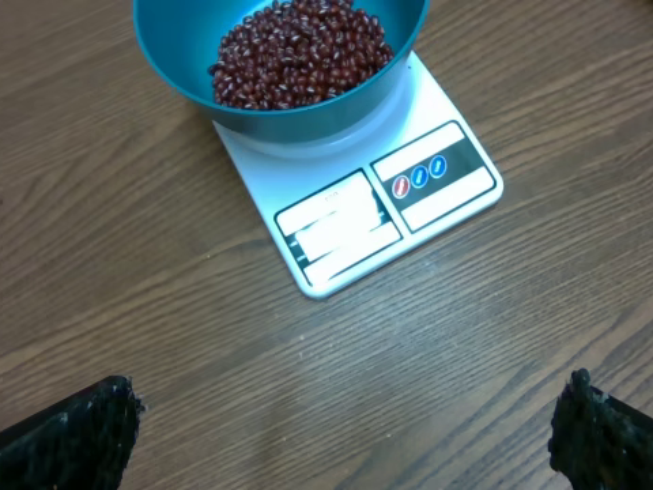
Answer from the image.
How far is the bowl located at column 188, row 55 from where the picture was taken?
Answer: Roughly 290 mm.
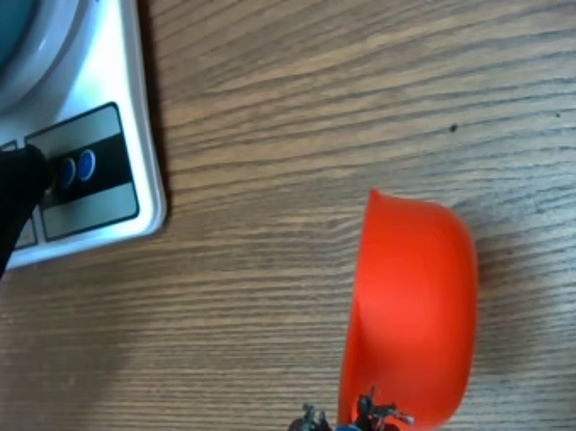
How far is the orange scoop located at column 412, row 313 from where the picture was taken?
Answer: Roughly 119 mm.
